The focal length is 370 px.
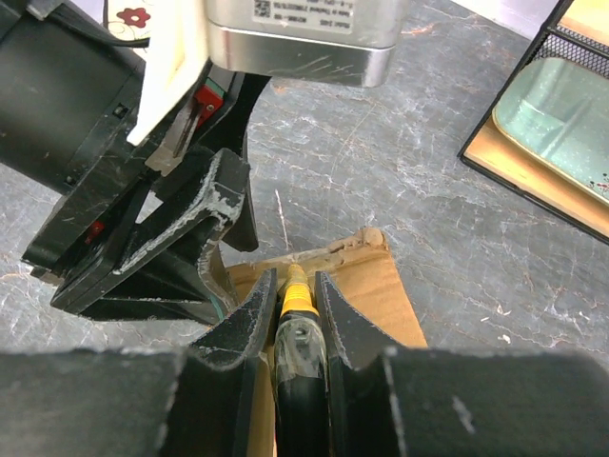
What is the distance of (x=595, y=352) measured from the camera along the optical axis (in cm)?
31.9

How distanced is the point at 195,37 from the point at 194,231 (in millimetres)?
57

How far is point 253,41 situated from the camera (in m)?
0.08

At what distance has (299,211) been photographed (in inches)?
14.79

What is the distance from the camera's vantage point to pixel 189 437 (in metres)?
0.04

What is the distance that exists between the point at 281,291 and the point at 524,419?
10.1 centimetres

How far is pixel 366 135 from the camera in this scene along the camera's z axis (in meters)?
0.41

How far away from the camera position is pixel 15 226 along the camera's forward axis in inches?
14.69

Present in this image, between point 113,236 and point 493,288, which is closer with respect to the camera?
point 113,236

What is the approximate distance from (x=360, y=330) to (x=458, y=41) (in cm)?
49.7

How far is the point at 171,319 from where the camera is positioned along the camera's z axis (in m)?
0.18

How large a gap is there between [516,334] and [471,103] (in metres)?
0.26

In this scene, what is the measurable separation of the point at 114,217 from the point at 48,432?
0.378 feet

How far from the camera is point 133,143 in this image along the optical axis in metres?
0.10

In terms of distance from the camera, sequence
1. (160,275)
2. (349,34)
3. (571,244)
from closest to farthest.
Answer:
(349,34) < (160,275) < (571,244)

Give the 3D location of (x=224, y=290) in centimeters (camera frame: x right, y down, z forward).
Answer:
(-3.3, 2.5, 15.4)

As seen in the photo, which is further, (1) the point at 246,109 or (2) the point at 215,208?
(1) the point at 246,109

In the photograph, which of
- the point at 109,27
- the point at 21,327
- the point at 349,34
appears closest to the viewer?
the point at 349,34

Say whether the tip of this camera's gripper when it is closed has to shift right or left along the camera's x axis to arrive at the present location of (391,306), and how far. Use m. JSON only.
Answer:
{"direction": "right", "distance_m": 0.050}

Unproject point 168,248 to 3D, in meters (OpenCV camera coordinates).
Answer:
(-0.048, 0.007, 0.132)

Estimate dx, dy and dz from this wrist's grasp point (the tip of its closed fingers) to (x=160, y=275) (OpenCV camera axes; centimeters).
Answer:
(-5.7, -0.2, 0.5)

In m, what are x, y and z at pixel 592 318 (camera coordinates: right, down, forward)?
(0.260, 0.080, 0.331)

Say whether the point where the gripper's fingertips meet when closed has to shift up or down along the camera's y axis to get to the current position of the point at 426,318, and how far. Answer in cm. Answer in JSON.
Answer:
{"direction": "down", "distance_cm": 5.9}

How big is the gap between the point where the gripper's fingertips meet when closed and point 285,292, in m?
0.03

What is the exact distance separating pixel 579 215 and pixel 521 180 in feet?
0.20

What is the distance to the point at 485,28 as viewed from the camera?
18.80 inches

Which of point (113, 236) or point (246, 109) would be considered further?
point (246, 109)
